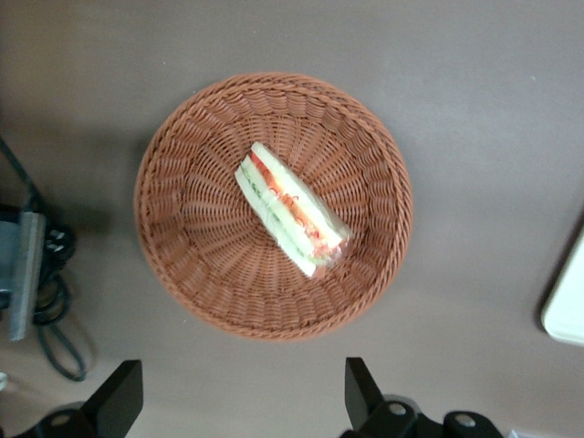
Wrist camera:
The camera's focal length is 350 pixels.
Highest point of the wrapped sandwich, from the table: 13.4 centimetres
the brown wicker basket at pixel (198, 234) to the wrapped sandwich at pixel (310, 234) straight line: 17.2 centimetres
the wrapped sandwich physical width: 5.6 centimetres
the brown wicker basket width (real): 28.9 centimetres
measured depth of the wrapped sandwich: 31.2 centimetres
